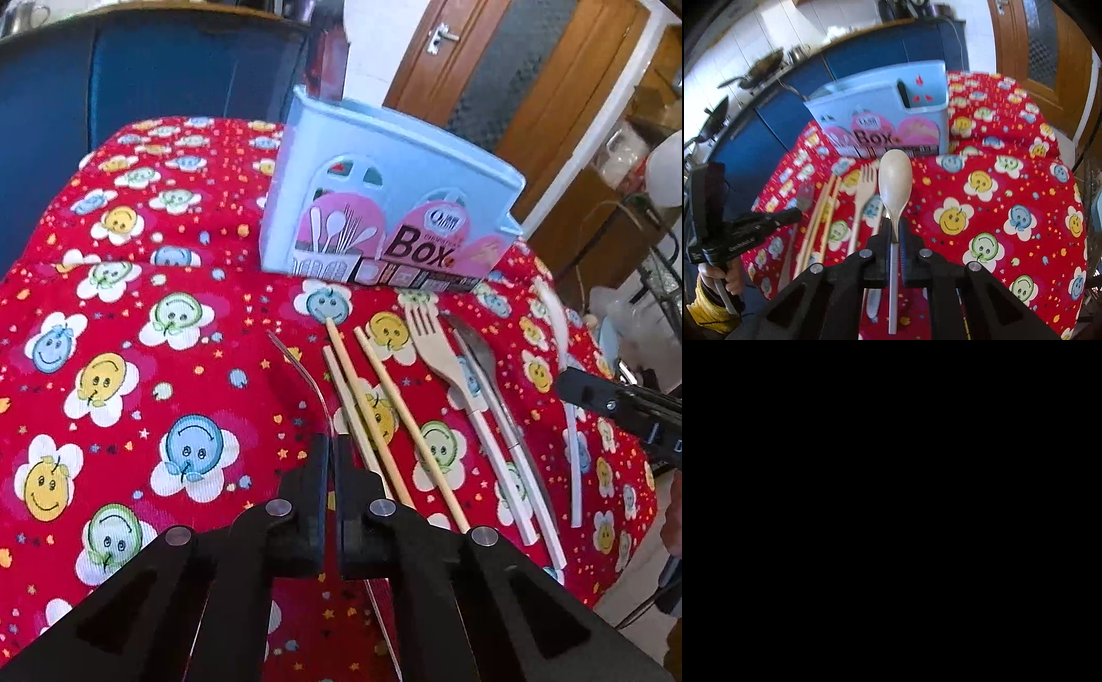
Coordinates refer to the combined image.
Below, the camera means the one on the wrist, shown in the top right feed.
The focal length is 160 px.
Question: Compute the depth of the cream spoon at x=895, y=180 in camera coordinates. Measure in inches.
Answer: 5 in

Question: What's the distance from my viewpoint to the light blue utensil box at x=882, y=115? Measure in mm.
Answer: 168 mm

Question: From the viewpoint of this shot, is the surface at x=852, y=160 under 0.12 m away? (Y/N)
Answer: N

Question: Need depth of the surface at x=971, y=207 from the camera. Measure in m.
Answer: 0.15 m

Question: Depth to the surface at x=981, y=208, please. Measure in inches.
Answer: 6 in

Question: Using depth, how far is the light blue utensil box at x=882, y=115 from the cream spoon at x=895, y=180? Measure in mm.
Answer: 83 mm

